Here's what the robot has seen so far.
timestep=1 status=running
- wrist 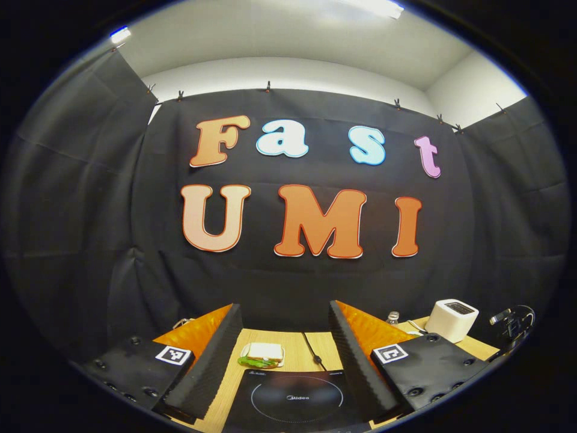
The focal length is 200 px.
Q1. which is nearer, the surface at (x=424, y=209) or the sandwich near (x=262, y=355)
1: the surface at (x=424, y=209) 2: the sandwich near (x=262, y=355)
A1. 2

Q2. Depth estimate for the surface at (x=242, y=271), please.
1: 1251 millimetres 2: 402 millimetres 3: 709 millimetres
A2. 3

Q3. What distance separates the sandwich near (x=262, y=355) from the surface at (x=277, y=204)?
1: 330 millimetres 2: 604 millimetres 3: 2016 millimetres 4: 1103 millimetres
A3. 2

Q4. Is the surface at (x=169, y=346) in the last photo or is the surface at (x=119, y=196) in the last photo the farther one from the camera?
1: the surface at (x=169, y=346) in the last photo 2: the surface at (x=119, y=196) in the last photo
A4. 2

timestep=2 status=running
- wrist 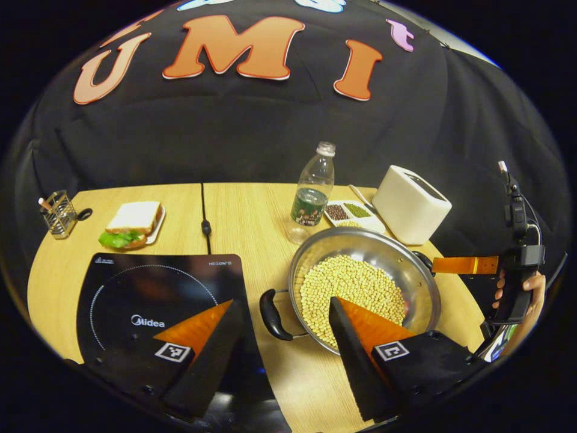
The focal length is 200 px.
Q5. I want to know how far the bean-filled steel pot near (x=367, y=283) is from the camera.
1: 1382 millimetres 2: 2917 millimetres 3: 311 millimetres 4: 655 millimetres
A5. 3

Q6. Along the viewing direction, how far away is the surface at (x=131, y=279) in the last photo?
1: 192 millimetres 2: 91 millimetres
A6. 1

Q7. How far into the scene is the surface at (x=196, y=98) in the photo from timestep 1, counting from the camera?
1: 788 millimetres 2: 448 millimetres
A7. 1

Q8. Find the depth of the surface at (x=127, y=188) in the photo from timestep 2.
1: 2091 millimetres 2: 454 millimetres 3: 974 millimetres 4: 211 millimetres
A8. 2

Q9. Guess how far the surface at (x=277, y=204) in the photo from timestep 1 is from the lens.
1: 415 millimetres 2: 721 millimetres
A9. 2

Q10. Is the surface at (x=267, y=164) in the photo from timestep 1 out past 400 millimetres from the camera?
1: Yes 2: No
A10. 1

